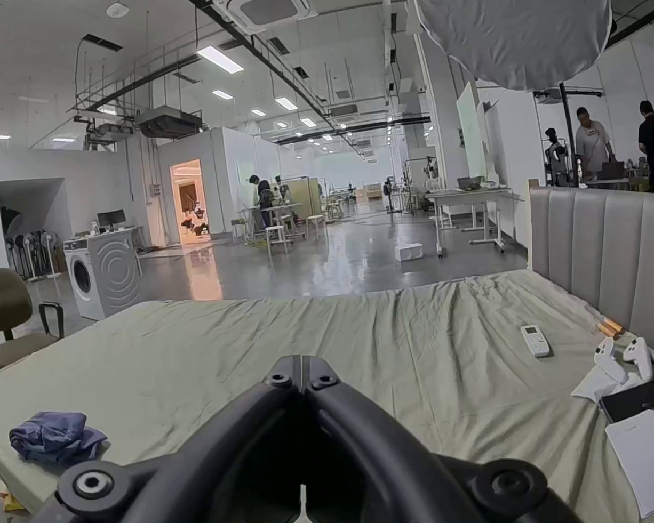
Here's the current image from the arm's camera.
How far away does pixel column 529, row 174 sit from the point where this was shot? No need to be exact.
=> 2.6 m
From the camera, how far is pixel column 501, row 274? No need to be exact.
=> 1.2 m
Who's farther from the camera here, pixel column 302, row 276 or pixel column 551, row 268?
=> Pixel column 302, row 276
Which one is deeper in the image, pixel column 494, row 345 or pixel column 398, row 105?
=> Pixel column 398, row 105
What distance is there between pixel column 551, row 268 and pixel column 529, row 174? No need to be exact.
=> 2.2 m
How far from the camera would you say pixel column 343, row 65 is? No need to be exact.
=> 7.2 m
